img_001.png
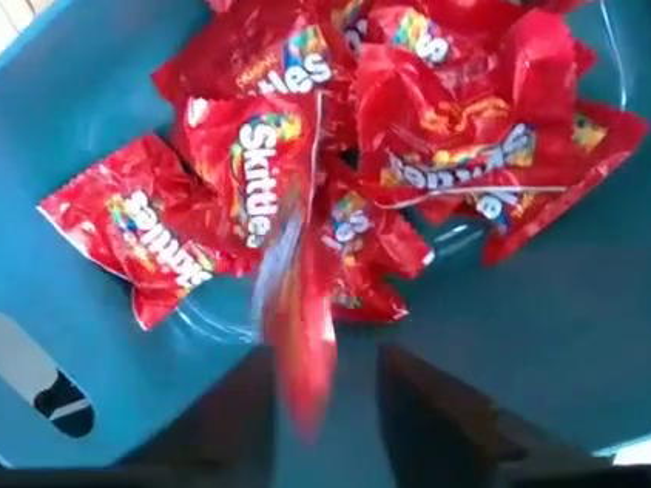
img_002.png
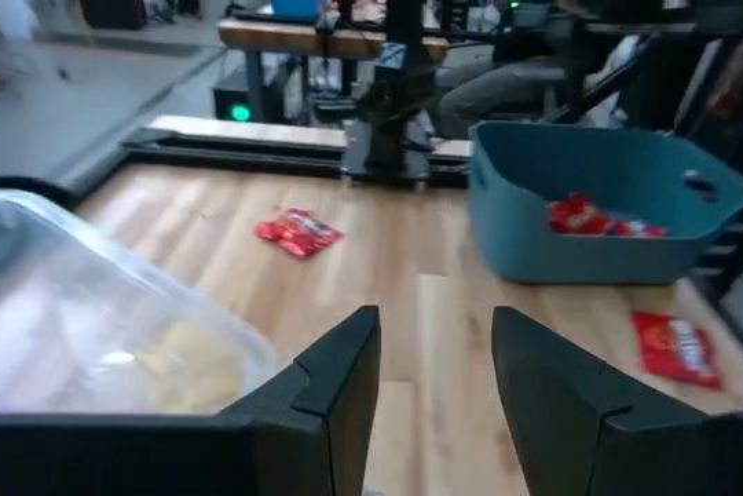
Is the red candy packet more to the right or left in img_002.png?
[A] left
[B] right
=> [B] right
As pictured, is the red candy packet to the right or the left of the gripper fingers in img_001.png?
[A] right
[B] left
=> [B] left
